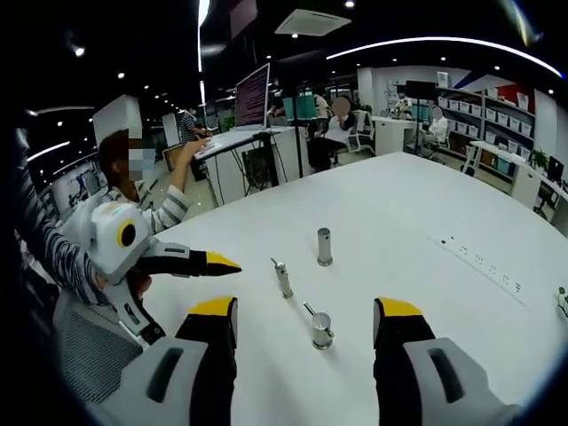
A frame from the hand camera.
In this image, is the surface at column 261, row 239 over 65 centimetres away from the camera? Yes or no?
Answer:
no
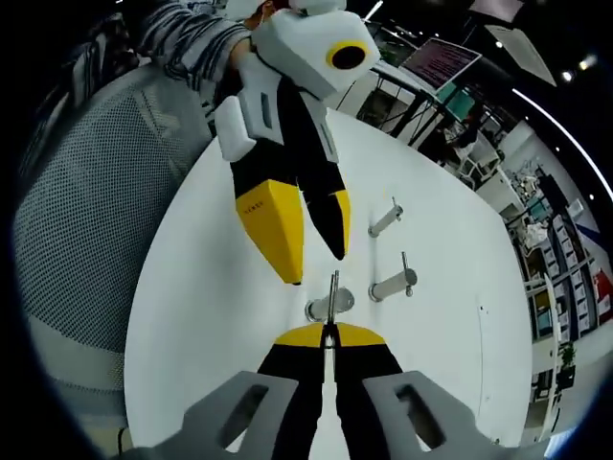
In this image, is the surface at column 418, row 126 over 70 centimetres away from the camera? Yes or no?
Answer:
yes
